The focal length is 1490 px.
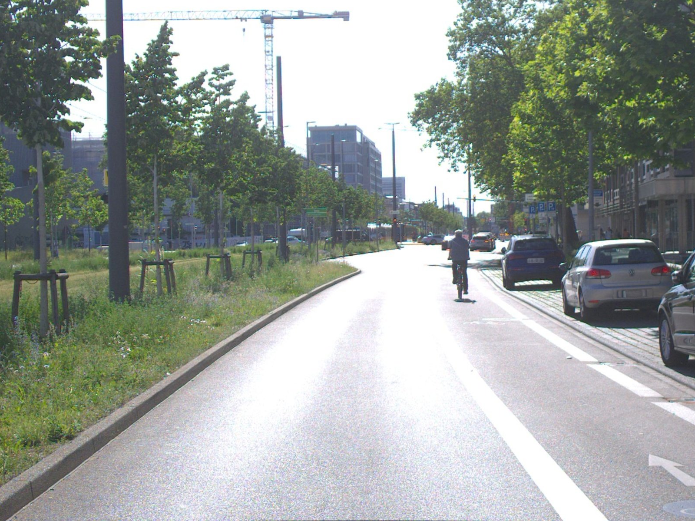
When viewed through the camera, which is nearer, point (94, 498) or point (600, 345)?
point (94, 498)

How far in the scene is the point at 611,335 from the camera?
23864 mm

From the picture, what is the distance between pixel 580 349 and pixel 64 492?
13431 millimetres

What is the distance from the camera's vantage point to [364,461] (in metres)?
10.5

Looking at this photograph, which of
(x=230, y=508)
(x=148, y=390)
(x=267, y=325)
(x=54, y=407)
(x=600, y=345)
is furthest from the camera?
(x=267, y=325)

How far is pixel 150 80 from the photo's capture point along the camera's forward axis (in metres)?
30.5

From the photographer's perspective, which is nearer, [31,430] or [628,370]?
[31,430]

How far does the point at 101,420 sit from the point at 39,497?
2.98 metres

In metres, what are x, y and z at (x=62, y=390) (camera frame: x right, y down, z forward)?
(-2.62, 1.19, 13.72)

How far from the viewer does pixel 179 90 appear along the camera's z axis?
29.5 m

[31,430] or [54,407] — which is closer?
[31,430]

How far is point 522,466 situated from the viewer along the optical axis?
10.4m

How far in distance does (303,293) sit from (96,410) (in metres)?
24.4

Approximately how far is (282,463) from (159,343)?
27.3 ft

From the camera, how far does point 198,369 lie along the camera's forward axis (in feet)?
53.3

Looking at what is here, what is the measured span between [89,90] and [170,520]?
40.0ft

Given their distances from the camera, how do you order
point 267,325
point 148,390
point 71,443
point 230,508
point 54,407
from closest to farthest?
point 230,508 → point 71,443 → point 54,407 → point 148,390 → point 267,325

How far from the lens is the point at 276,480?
975cm

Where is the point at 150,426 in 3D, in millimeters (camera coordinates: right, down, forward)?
(-1629, 1365, 12322)

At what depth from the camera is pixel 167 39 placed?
1200 inches

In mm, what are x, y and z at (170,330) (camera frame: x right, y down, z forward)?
(-2272, 888, 19080)

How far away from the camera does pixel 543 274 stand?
45.4 meters

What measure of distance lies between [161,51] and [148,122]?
1.47m
